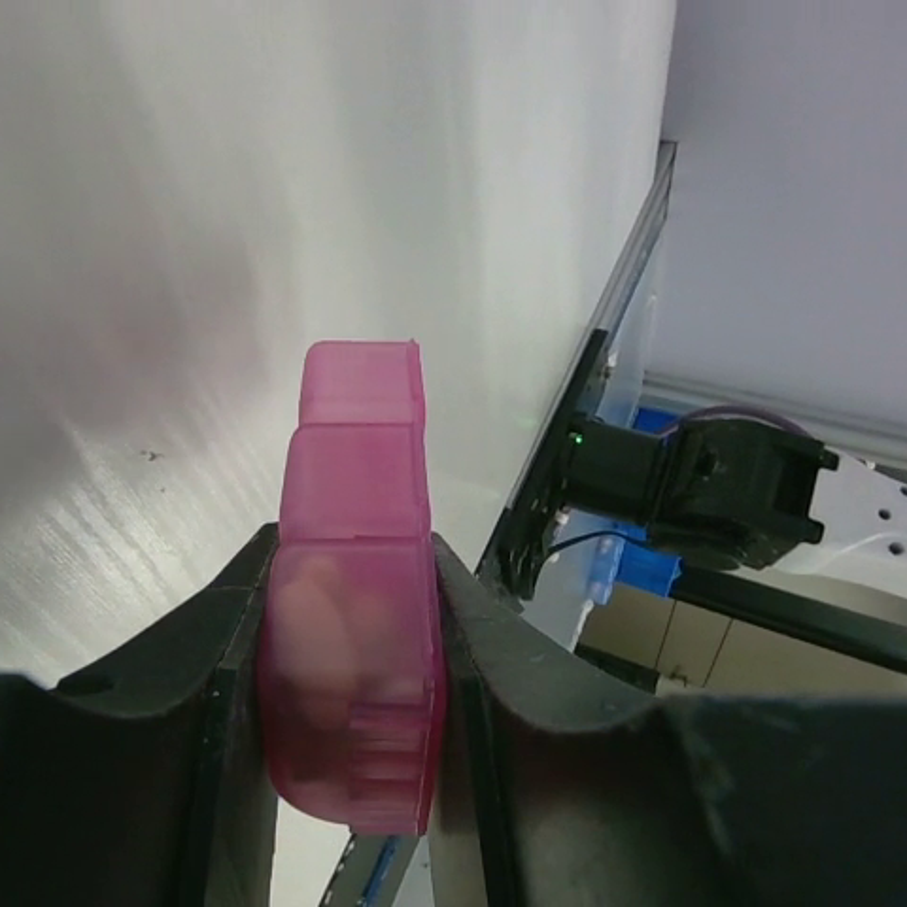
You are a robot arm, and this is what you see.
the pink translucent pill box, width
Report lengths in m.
0.02m
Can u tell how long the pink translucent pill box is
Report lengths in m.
0.08m
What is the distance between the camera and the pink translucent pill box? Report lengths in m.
0.09m
